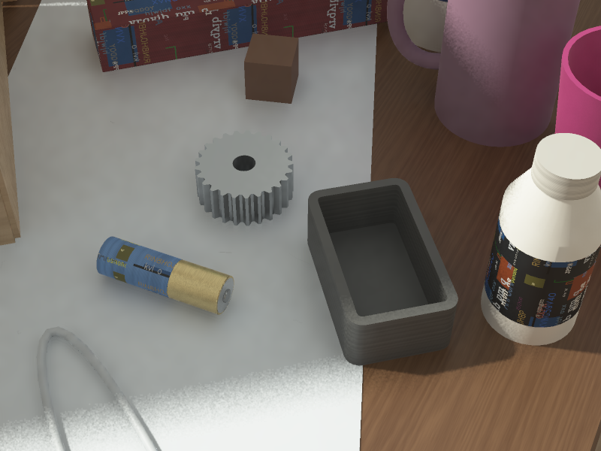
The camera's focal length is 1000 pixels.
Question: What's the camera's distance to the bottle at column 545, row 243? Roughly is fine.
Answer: 45 cm

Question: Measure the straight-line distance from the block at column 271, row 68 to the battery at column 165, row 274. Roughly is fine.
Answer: 17 cm

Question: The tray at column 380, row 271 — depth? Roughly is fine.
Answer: 53 cm

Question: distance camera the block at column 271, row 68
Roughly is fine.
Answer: 61 cm

